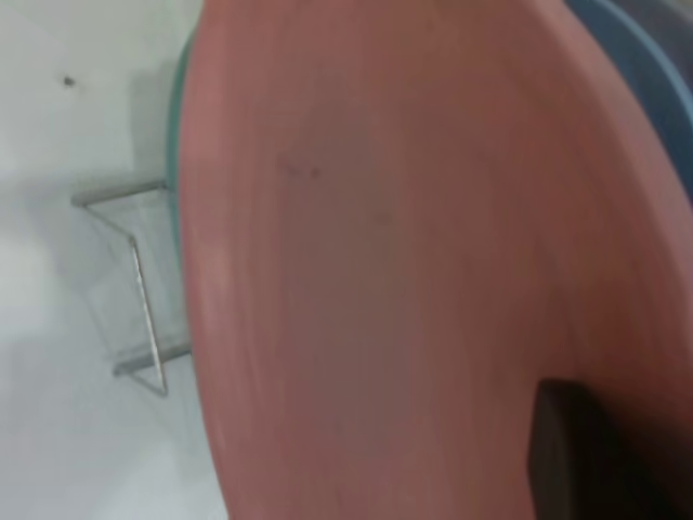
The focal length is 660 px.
Tell me which of the spot at pixel (87, 366) and the spot at pixel (558, 414) sits nearer to the lens. -> spot at pixel (558, 414)
What's the z-distance of the spot at pixel (639, 469) from the camera in centimetres? Round it. Number only. -> 9
Depth of the spot at pixel (89, 56) from the viewer in centimetres? Round it. Number only. -> 32
I'd like the distance from the camera to the spot at pixel (48, 418). Use centimetres. Round it. Number only. -> 32
From this vantage point, how far off is the spot at pixel (67, 142) in centimetres? Round it. Number only. -> 32
I want to know how far the spot at pixel (78, 501) is from the camera. Use centimetres. Round it. Number only. -> 33
